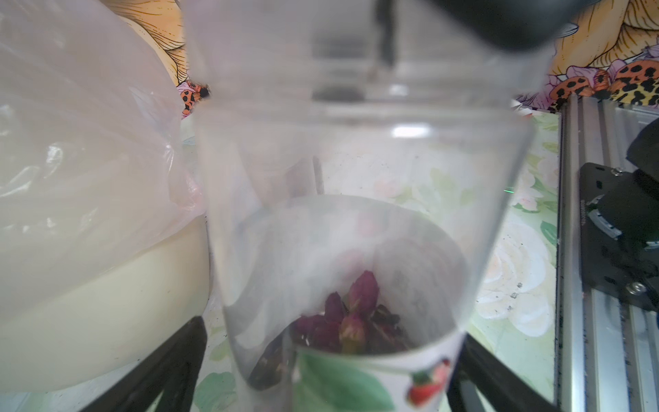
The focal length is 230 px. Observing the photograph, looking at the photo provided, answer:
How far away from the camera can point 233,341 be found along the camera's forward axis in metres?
0.267

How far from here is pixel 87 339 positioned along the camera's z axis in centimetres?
17.5

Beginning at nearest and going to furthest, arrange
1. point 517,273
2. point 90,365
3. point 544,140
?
1. point 90,365
2. point 517,273
3. point 544,140

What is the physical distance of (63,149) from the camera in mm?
101

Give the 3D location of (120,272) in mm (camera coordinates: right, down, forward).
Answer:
(-136, 46, 155)

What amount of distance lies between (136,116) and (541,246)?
16.75 inches

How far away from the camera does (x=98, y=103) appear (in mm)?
119

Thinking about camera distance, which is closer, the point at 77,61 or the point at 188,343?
the point at 188,343

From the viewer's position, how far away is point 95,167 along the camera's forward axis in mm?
112

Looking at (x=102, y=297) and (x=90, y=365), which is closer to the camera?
(x=102, y=297)

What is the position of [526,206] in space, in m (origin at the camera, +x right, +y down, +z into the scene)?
(0.286, 0.009, 0.324)

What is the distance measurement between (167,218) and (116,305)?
69 millimetres

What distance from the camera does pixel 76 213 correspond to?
108mm

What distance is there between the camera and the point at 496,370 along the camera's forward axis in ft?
0.221

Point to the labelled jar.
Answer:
(356, 213)

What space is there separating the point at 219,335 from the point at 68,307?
14.0cm

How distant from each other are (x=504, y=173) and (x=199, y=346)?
0.424m

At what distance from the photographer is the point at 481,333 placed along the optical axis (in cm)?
23.7
